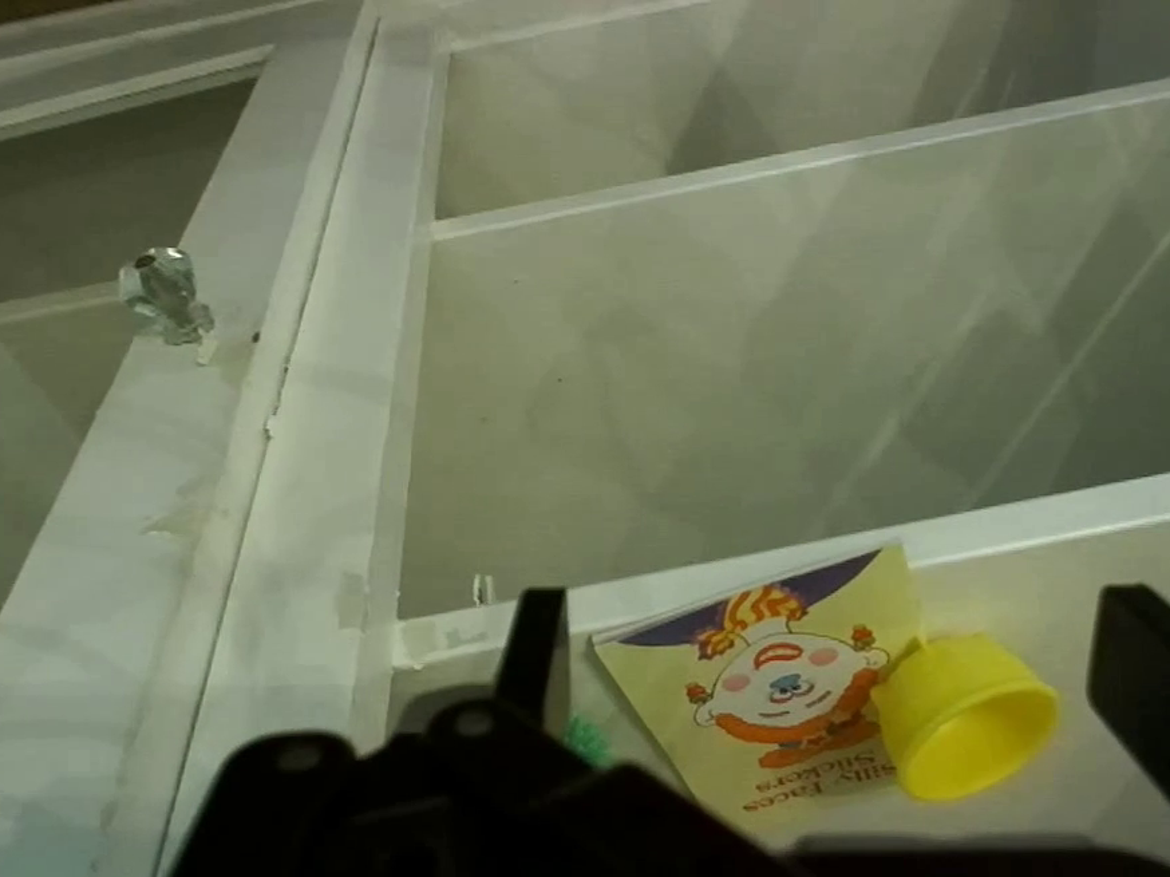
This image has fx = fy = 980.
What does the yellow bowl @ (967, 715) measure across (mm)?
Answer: 55
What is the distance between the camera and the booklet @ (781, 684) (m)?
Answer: 0.344
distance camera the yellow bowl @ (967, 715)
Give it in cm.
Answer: 33.2
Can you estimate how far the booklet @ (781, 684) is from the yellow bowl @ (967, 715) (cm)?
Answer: 6.3
